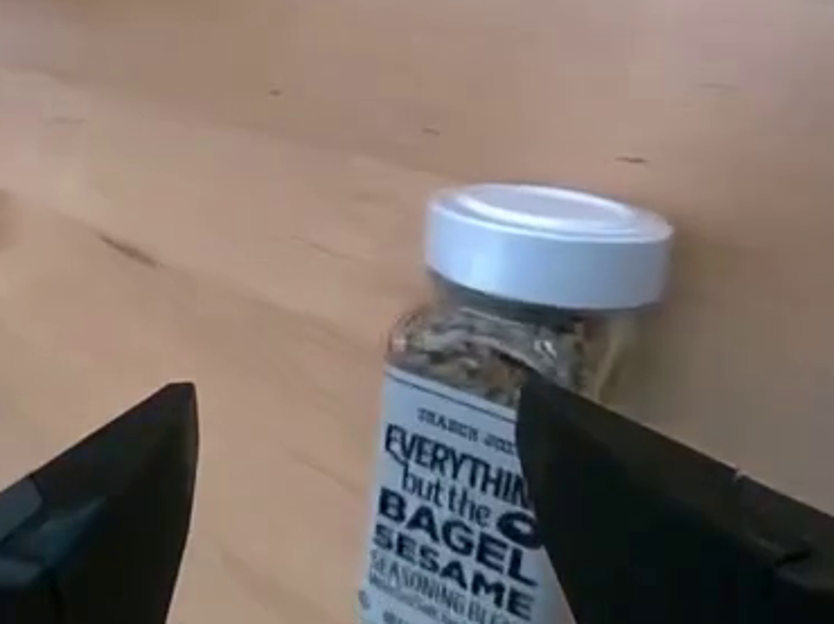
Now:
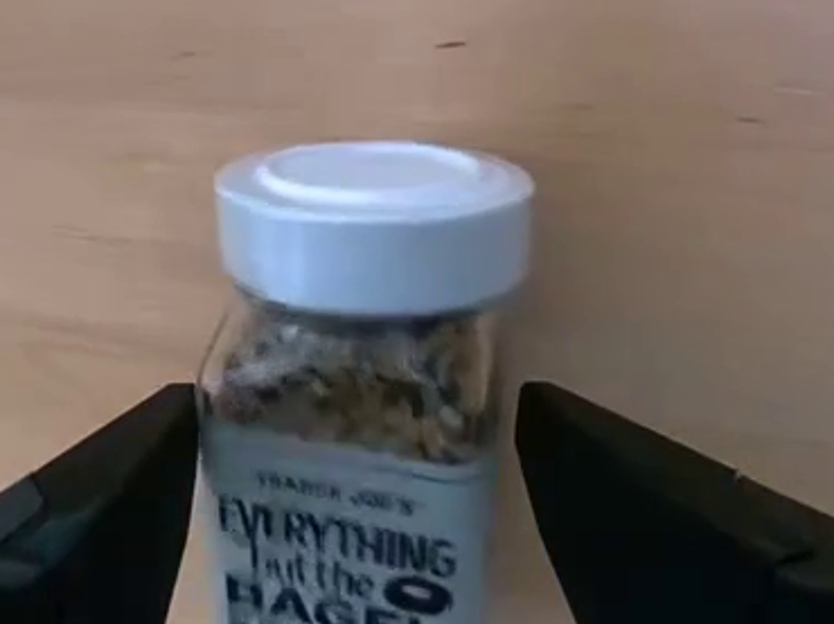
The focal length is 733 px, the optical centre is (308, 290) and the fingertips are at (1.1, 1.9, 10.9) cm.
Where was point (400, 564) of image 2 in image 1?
[512, 501]
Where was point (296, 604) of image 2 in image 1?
[429, 522]
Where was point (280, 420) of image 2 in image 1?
[440, 377]
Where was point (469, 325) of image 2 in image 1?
[601, 334]
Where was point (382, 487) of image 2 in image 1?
[508, 437]
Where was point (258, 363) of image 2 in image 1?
[432, 334]
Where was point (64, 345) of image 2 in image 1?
[285, 327]
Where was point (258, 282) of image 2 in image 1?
[443, 266]
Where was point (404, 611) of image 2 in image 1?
[510, 541]
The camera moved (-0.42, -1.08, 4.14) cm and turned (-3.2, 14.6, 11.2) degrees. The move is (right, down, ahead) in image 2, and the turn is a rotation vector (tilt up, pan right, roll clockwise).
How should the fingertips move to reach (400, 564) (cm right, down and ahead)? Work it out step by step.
Same point in image 1: (512, 501)
Lens distortion: small
Corrected for the turn = (512, 501) rotated by (3.2, -14.6, -11.2) degrees = (351, 426)
Parallax in y = 426 - 564 = -138 px
Pixels from centre = 426 - 290 = 136 px
Depth = (focal length · move down - pixels from centre · move ahead) / parallax = (733 · (-1.08) - 136 · 4.14) / (-138) = (-791.64 - 563.04) / (-138) = -1354.68 / (-138) = 9.8 cm
Right of the camera = (x - centre x) · depth / focal length = (400 - 308) · 9.8 / 733 = 1.2 cm
Down from the camera = (y - centre y) · depth / focal length = (564 - 290) · 9.8 / 733 = 3.7 cm
Offset = (right, down, depth) - fingertips = (1.2, 3.7, 9.8) - (1.1, 1.9, 10.9) = (0.1, 1.8, -1.1) cm
Between the fingers? maybe
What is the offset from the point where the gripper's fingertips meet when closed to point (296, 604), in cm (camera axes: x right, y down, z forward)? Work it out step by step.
Same point in image 1: (429, 522)
Lens distortion: small
Corrected for the turn = (429, 522) rotated by (3.2, -14.6, -11.2) degrees = (279, 465)
Parallax in y = 465 - 604 = -139 px
Pixels from centre = 465 - 290 = 175 px
Depth = (focal length · move down - pixels from centre · move ahead) / parallax = (733 · (-1.08) - 175 · 4.14) / (-139) = (-791.64 - 724.5) / (-139) = -1516.14 / (-139) = 10.9 cm
Right of the camera = (x - centre x) · depth / focal length = (296 - 308) · 10.9 / 733 = -0.2 cm
Down from the camera = (y - centre y) · depth / focal length = (604 - 290) · 10.9 / 733 = 4.7 cm
Offset = (right, down, depth) - fingertips = (-0.2, 4.7, 10.9) - (1.1, 1.9, 10.9) = (-1.3, 2.8, 0.0) cm
Between the fingers? no
